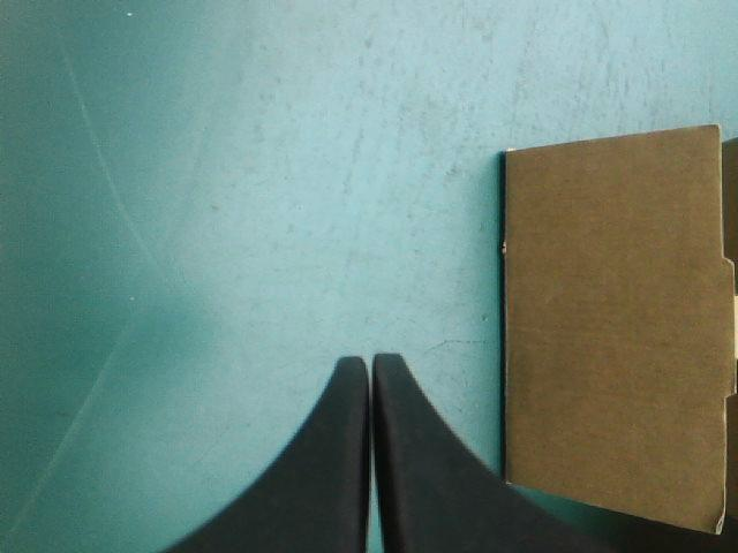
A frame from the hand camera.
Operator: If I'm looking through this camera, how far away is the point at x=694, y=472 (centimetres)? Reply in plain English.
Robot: In this image, the depth of the point at x=694, y=472 is roughly 23.7 centimeters.
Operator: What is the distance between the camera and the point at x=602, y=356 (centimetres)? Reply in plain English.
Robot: In this image, the depth of the point at x=602, y=356 is roughly 26.6 centimeters.
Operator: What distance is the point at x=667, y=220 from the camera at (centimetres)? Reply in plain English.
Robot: Judging by eye, the point at x=667, y=220 is 24.7 centimeters from the camera.
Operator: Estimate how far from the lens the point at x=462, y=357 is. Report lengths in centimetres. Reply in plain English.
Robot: The point at x=462, y=357 is at a depth of 29.8 centimeters.
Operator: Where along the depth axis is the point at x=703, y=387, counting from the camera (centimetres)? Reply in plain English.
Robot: The point at x=703, y=387 is at a depth of 23.6 centimeters.
